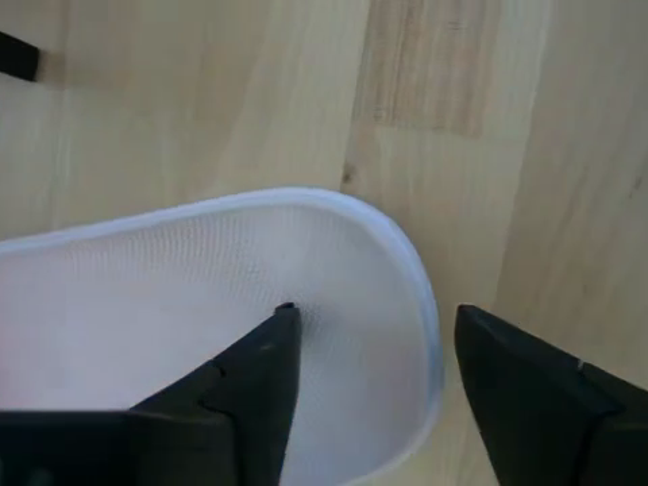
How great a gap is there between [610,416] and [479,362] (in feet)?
0.09

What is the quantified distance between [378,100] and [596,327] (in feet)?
0.28

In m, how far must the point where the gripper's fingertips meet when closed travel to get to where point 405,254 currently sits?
0.02

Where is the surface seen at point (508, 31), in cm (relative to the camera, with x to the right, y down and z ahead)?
(4.8, -5.6, 11.4)

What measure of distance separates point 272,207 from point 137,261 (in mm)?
44

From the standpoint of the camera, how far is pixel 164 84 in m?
0.13

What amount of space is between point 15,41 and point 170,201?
0.224 feet

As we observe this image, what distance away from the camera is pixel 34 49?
13.7 centimetres

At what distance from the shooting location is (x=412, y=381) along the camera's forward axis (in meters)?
0.12

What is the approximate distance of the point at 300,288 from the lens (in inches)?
4.75

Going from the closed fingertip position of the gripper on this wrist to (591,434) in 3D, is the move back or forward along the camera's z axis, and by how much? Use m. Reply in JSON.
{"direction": "back", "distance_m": 0.055}

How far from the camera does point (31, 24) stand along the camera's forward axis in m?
0.14

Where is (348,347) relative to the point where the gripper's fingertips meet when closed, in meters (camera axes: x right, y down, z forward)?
(-0.004, 0.009, 0.012)

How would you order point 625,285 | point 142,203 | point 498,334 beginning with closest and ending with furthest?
1. point 498,334
2. point 625,285
3. point 142,203

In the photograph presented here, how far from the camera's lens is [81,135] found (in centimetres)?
13.8

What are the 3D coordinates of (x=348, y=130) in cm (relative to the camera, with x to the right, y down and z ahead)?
(0.7, -3.2, 12.3)

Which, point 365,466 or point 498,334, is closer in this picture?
point 498,334

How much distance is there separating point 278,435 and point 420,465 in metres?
0.06

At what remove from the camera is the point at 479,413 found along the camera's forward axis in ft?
0.27

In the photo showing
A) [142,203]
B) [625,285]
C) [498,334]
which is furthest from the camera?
[142,203]

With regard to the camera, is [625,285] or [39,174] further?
[39,174]

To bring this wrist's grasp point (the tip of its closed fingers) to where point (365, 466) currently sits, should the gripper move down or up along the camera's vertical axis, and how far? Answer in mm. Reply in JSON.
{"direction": "down", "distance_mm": 44}

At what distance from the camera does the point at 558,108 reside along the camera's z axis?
114 mm

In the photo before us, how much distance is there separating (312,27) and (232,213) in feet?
0.19

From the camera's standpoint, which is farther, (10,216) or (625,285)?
(10,216)

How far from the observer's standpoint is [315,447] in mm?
125

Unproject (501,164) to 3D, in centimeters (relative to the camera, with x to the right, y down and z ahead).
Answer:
(4.8, -2.1, 11.7)
